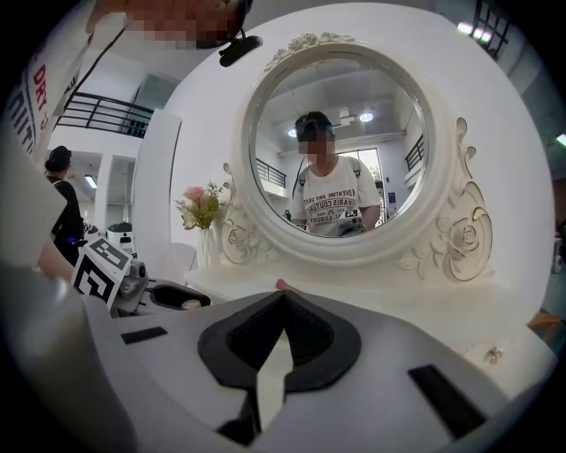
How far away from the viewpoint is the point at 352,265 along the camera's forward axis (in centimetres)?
22.3

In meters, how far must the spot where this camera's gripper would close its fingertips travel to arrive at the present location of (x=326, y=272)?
0.180

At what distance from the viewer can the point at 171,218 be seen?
786 millimetres

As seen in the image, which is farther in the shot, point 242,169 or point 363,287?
point 242,169

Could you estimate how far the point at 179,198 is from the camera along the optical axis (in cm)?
68.4

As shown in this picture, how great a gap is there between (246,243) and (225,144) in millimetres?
358

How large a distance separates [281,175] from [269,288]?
0.876ft

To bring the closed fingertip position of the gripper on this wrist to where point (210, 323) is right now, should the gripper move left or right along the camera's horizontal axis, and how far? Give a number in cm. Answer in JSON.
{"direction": "left", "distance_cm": 3.0}

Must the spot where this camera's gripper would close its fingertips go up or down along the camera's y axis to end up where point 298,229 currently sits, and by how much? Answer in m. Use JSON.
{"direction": "up", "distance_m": 0.043}

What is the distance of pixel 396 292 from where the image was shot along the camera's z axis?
0.188 metres

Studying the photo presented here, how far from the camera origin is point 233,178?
370 millimetres

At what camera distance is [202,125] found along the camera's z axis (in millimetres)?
543

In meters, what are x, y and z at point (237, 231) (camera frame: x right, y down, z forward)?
(-0.133, 0.018, 0.363)

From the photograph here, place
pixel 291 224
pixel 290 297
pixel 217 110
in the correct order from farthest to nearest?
pixel 217 110, pixel 291 224, pixel 290 297

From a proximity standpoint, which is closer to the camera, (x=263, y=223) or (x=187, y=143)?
(x=263, y=223)

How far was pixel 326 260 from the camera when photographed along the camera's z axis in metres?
0.245

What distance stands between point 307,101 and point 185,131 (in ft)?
3.089

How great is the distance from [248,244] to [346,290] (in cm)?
26.3

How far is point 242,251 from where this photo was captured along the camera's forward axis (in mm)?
365

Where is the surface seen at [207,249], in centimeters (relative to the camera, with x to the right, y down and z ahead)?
(-26.7, 8.3, 42.0)

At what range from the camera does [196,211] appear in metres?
0.379

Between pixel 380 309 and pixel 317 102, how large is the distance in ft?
1.564

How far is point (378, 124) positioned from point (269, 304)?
1.206ft

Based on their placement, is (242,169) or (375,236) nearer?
(375,236)

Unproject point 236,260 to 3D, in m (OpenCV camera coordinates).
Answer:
(-0.144, 0.106, 0.379)

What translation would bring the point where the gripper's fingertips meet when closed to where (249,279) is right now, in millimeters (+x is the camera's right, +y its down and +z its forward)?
(-80, 82, 208)

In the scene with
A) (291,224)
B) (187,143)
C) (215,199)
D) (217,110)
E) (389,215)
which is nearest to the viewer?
(389,215)
